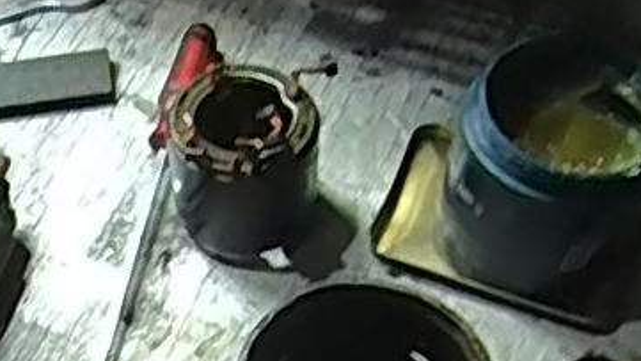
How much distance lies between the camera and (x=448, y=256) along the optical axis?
55.8 centimetres

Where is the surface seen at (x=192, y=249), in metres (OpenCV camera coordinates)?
(-0.068, 0.037, 0.558)

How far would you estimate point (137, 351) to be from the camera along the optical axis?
0.520m

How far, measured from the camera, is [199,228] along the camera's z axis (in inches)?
21.89

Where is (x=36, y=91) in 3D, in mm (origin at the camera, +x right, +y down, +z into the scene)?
(-170, -54, 618)

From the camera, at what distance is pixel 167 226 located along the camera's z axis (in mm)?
567

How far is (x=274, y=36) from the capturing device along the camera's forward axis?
0.663m

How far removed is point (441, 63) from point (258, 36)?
11.3 centimetres

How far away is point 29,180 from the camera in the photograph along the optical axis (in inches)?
22.91

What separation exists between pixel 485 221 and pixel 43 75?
11.10 inches

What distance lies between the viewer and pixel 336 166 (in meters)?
0.601

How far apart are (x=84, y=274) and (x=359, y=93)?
19.8 centimetres

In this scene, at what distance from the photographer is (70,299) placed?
1.759ft

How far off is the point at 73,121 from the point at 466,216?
0.785ft

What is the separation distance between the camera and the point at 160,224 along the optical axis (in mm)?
567

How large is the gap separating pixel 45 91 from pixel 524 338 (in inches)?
12.05

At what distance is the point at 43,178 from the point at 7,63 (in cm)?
9.9

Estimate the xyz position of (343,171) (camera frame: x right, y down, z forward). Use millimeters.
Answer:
(12, -5, 598)
